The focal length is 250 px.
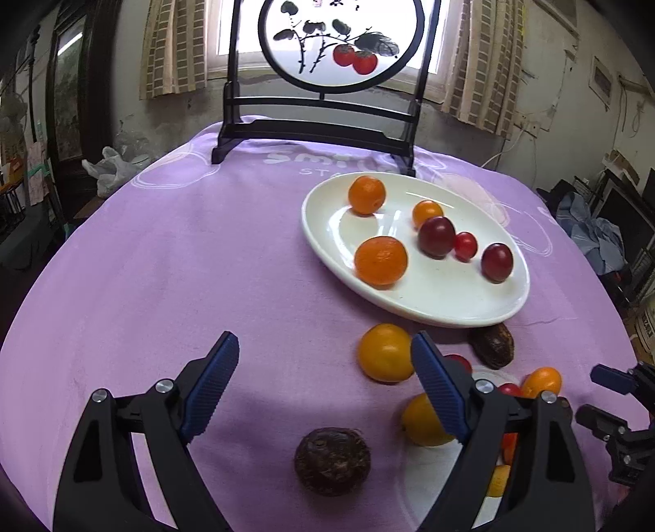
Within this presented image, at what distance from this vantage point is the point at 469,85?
23.07 inches

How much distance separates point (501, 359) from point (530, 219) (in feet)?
1.25

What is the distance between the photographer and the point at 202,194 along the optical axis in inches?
11.31

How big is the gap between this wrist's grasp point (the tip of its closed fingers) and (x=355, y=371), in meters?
0.05

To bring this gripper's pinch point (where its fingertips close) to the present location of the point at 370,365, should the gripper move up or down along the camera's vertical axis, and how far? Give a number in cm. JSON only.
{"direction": "down", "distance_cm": 2.4}

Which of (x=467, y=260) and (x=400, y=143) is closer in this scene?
(x=467, y=260)

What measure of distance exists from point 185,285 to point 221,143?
0.32 meters

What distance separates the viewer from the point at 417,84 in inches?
13.06

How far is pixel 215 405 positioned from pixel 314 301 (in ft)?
0.41

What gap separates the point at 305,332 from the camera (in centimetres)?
17.8

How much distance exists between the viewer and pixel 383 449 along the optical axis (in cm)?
12.2

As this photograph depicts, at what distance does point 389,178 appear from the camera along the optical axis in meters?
0.33

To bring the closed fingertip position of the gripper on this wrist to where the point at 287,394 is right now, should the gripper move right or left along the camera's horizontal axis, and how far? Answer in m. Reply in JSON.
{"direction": "left", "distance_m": 0.022}

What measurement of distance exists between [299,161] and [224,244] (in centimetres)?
22.9

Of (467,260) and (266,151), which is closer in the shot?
(467,260)

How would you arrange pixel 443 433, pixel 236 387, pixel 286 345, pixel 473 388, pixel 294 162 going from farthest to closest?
1. pixel 294 162
2. pixel 286 345
3. pixel 236 387
4. pixel 443 433
5. pixel 473 388

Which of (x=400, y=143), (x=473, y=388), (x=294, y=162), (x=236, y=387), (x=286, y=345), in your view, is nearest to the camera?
(x=473, y=388)

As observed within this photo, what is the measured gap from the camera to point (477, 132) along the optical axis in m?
0.86

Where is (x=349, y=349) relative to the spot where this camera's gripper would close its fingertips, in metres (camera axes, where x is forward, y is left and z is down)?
(0.041, -0.018, 0.022)

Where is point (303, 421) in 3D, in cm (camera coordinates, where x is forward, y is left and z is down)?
(13.2, 1.3, 9.2)

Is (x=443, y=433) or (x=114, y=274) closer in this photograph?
(x=443, y=433)

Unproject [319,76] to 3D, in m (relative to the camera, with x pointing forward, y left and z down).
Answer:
(0.344, 0.007, -0.335)

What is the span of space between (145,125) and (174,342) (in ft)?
4.46

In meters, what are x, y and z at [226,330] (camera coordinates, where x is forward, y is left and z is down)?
(0.169, 0.071, 0.044)

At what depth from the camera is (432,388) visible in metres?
0.09

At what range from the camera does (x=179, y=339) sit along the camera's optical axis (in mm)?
155

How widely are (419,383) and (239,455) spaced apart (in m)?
0.13
